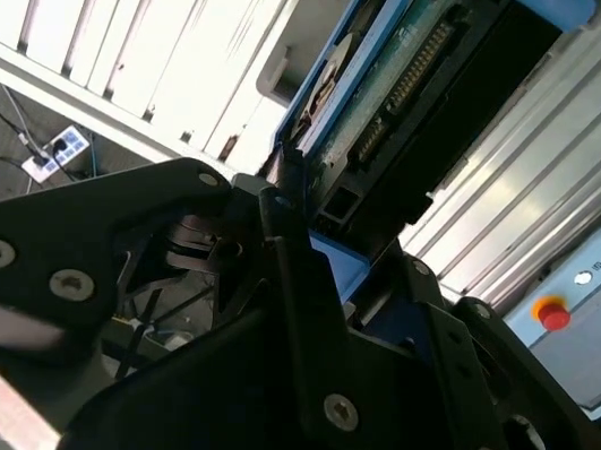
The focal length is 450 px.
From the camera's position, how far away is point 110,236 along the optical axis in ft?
0.263

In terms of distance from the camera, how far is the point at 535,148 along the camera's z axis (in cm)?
43.4

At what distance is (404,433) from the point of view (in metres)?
0.075

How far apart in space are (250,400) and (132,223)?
0.041 metres

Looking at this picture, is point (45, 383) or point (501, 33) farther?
point (501, 33)

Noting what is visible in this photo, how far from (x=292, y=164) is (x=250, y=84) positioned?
0.933ft

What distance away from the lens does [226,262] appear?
0.362ft

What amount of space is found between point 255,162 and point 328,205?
333mm

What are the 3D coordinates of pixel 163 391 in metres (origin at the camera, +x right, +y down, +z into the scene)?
(-0.019, 0.023, 0.063)

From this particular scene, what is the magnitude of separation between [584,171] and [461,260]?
0.152 meters

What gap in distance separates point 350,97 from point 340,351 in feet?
0.304

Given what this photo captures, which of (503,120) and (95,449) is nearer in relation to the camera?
(95,449)

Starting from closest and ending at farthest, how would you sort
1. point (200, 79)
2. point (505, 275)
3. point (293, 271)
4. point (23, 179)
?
point (293, 271)
point (200, 79)
point (505, 275)
point (23, 179)

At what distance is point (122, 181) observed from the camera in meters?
0.094

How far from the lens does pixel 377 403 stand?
78 mm

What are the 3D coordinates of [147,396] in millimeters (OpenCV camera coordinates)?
(-21, 23, 61)

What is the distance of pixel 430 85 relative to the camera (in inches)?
4.25

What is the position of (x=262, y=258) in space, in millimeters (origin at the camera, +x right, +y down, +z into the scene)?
(-8, 7, 98)

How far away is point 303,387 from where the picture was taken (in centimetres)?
6.6

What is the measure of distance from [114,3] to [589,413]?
0.719 meters

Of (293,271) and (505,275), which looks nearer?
(293,271)

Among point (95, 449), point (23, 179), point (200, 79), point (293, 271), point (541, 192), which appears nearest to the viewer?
point (95, 449)

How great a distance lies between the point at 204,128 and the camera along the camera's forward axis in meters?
0.431
